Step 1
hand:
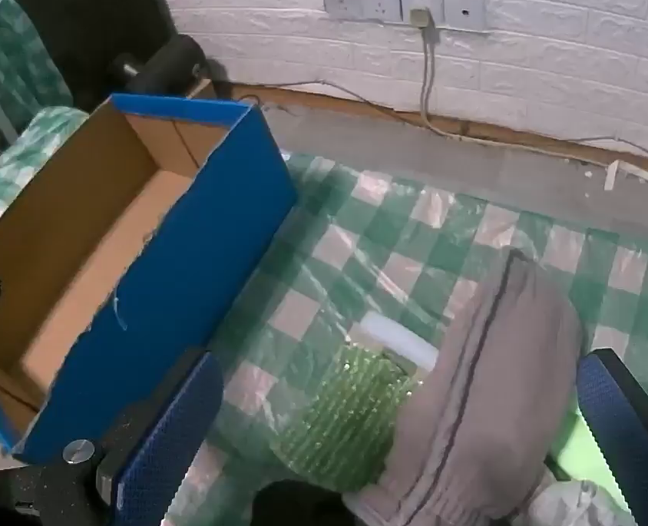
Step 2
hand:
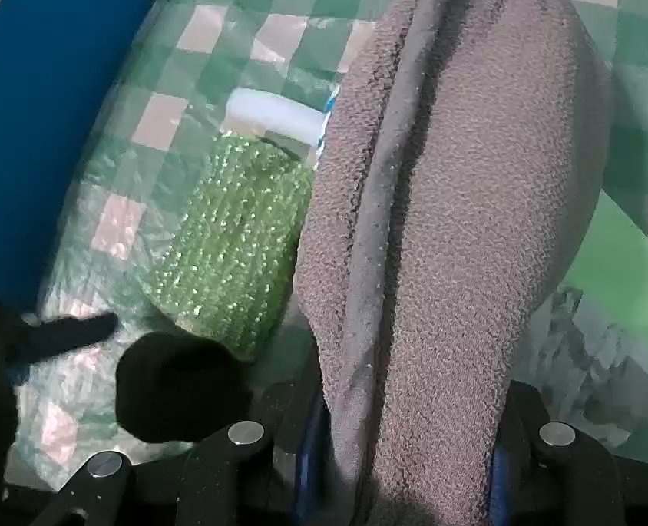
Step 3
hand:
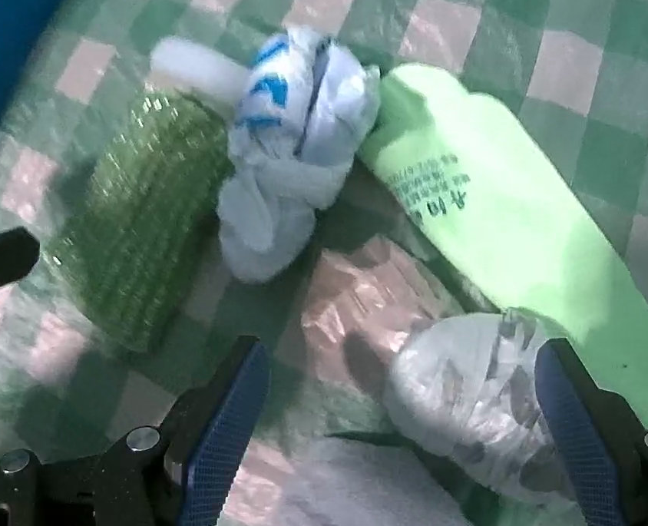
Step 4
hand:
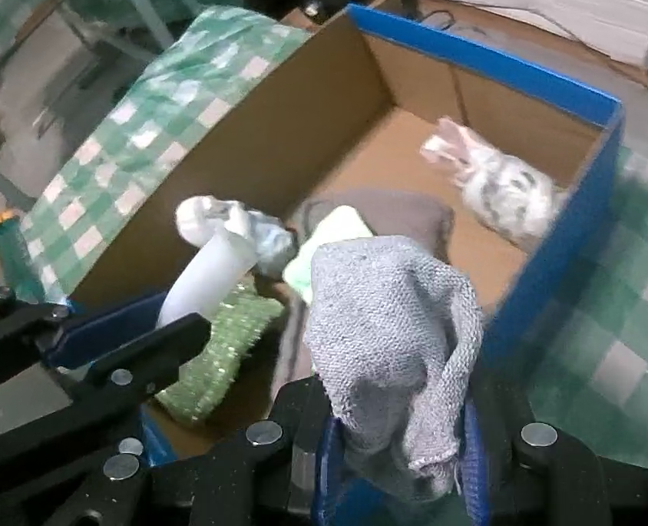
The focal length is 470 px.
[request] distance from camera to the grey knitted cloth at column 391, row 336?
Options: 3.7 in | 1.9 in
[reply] 3.7 in
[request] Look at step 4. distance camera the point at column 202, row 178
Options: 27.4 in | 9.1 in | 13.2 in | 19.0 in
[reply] 13.2 in
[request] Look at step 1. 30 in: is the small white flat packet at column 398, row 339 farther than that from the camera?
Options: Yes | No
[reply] No
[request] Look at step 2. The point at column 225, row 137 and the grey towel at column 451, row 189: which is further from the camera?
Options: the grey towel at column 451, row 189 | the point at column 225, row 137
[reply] the point at column 225, row 137
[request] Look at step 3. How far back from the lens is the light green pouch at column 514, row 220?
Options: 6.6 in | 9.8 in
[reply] 6.6 in
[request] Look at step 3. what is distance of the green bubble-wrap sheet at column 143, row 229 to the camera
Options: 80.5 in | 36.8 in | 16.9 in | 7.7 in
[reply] 7.7 in
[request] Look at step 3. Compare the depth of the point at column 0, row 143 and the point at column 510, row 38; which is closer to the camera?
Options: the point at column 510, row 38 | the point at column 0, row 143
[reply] the point at column 510, row 38
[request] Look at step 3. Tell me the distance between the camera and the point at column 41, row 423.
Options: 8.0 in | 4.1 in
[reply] 8.0 in
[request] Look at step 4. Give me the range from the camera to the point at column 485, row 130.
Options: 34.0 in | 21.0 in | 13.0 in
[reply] 13.0 in
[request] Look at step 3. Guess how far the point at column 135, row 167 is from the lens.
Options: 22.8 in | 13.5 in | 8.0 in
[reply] 8.0 in
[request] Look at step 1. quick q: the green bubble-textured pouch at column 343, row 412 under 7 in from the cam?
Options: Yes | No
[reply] No
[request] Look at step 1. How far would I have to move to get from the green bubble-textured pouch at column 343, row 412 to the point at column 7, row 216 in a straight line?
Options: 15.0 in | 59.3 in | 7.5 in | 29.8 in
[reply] 15.0 in
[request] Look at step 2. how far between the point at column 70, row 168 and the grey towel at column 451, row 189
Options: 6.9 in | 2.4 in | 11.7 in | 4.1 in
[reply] 11.7 in
